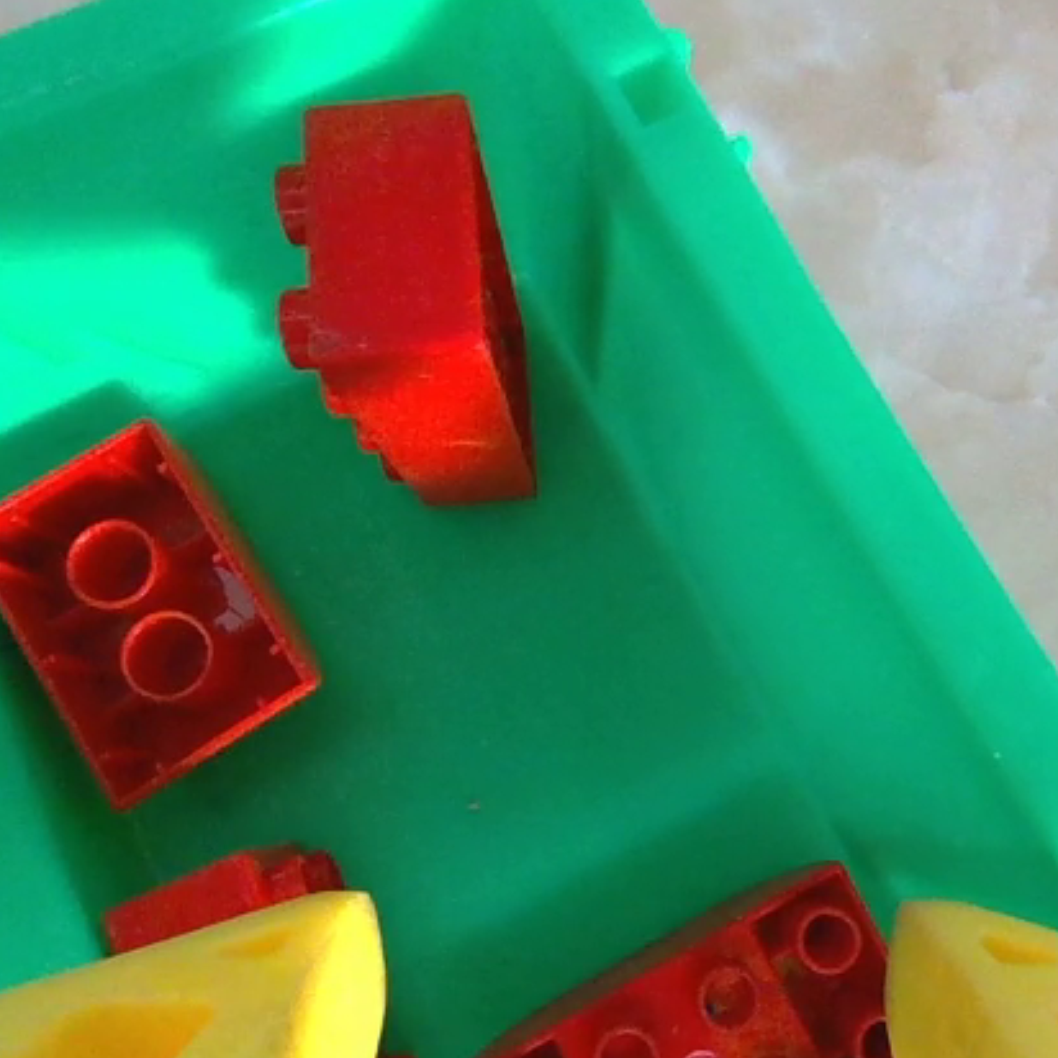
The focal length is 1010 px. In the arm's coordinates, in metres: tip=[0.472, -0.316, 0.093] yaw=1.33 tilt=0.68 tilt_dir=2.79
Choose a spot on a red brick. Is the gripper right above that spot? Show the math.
Red brick: pixel (686, 1049)
Spot straight below the gripper: (598, 889)
Error right in the image: about 0.011 m
Error up in the image: about -0.021 m
Image right, in the arm's axes = (cos(yaw), sin(yaw)) = (cos(1.33), sin(1.33)) = (0.238, 0.971)
Image up, in the arm's axes = (-sin(yaw), cos(yaw)) = (-0.971, 0.238)
Move = error right * image right + error up * image up = 0.011 * (0.238, 0.971) + (-0.021) * (-0.971, 0.238) = (0.023, 0.006) m
Target = tip + move = (0.472, -0.316) + (0.023, 0.006) = (0.495, -0.310) m
Distance to move = sqrt(0.023^2 + 0.006^2) = 0.024 m
Lined up (within 0.02 m)? 0.024 >= 0.02, so no
